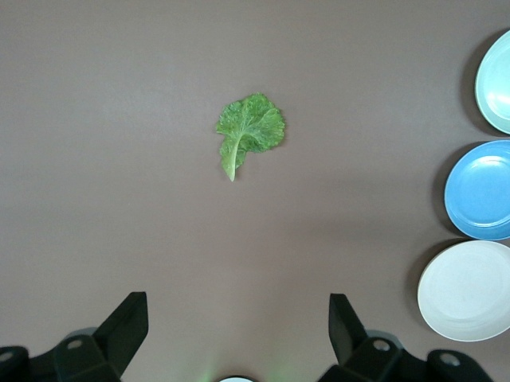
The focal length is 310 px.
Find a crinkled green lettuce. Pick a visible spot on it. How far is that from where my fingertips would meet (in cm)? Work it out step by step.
Where the fingertips would meet: pixel (238, 311), depth: about 16.4 cm
Crinkled green lettuce: pixel (252, 123), depth: about 59.6 cm
Ahead = object depth - fingertip depth = 59.6 - 16.4 = 43.2 cm
Right of the fingertips: about 0.0 cm
Down from the fingertips: about -19.9 cm
Distance = sqrt(ahead^2 + right^2 + down^2) = sqrt(43.2^2 + 0.0^2 + (-19.9)^2) = 47.6 cm
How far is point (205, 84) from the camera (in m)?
0.599
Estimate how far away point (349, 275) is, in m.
0.662
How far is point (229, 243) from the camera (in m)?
0.657
